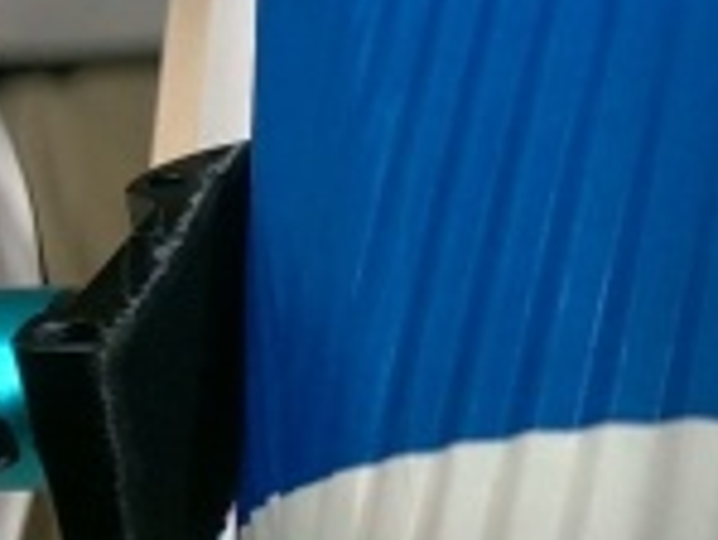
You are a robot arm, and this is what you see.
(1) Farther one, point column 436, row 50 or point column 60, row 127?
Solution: point column 60, row 127
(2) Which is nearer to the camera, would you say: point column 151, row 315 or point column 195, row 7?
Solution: point column 151, row 315
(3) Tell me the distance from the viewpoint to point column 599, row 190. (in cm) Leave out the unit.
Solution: 6.9
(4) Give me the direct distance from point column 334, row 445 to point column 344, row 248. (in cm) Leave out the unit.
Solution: 1.4
